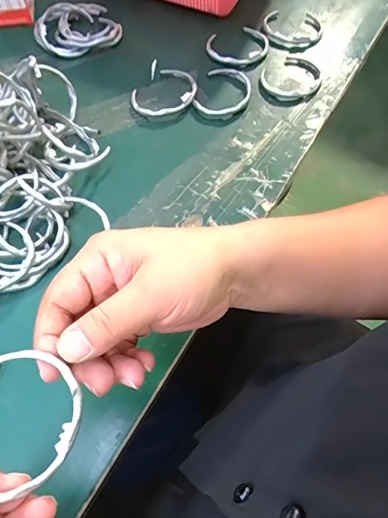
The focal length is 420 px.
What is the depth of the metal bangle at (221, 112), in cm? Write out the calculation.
Edges: (192, 102), (248, 102)
True span ≈ 5.6 cm
Span in the image = 248 - 192 = 56 px
Distance from the camera = focal length · true span / span in the image = 420 · 5.6 / 56 = 42.0 cm
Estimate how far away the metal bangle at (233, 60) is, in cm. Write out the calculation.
Edges: (206, 53), (268, 40)
True span ≈ 6.7 cm
Span in the image = √((268 - 206)² + (53 - 40)²) = 63 px
Distance from the camera = focal length · true span / span in the image = 420 · 6.7 / 63 = 44.7 cm
